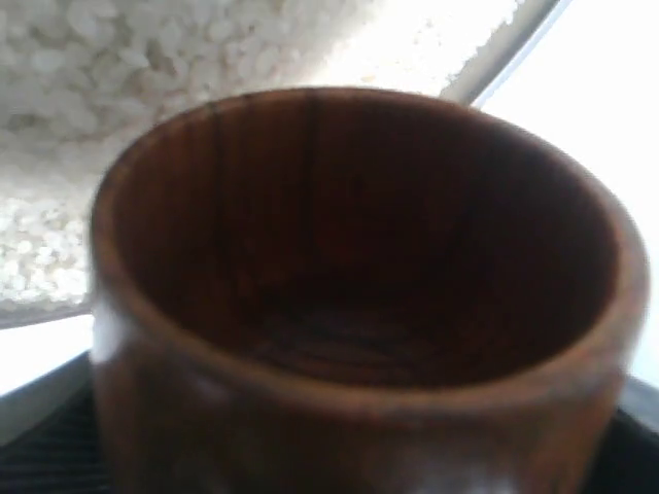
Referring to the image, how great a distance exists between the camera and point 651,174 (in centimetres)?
46.6

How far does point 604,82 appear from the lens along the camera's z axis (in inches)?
11.68

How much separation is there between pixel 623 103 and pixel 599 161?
0.077 meters

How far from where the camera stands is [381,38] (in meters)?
0.128

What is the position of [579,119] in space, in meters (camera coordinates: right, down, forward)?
(0.156, -0.066, 0.318)

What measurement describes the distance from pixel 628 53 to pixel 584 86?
2.9 centimetres

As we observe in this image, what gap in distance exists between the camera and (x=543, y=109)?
0.917 feet

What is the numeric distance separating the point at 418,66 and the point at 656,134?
15.14 inches

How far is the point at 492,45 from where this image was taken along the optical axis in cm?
15.1

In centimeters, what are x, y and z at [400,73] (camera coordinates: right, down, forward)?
(2.0, -4.2, 14.1)

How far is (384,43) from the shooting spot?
0.427 ft

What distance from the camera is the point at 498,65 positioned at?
0.158 m

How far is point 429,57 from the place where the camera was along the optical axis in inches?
5.60

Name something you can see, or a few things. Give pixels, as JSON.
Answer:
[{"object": "wooden cup", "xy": [350, 298]}]

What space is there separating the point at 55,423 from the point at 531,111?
0.266 meters
